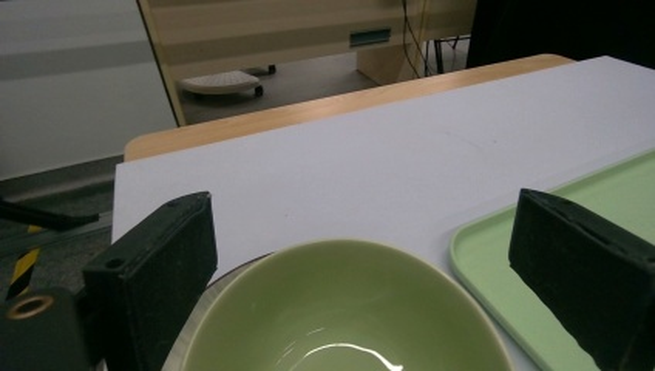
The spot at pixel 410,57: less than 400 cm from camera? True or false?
true

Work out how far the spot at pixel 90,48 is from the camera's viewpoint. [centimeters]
105.9 cm

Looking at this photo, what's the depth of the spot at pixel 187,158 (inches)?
13.7 in

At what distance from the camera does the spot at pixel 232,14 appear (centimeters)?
119.1 cm

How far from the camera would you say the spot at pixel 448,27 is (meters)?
1.583 m

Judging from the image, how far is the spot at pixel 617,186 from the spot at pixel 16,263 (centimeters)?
134.0 cm

